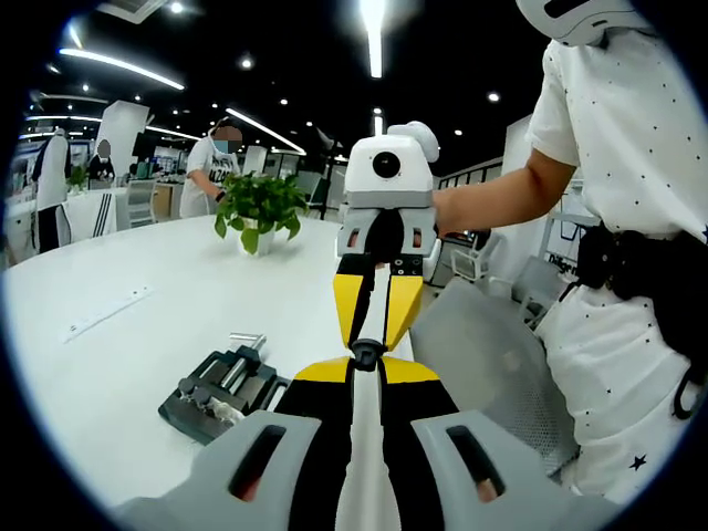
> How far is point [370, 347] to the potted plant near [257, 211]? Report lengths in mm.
Around 701 mm.
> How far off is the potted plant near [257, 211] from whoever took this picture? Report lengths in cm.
Around 69.8 cm.
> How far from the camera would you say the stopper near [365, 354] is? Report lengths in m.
Around 0.121 m.
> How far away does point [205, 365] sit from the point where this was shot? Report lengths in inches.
Around 10.0 in.
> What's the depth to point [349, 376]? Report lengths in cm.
Around 8.7 cm.
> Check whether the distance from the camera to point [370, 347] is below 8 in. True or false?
True.
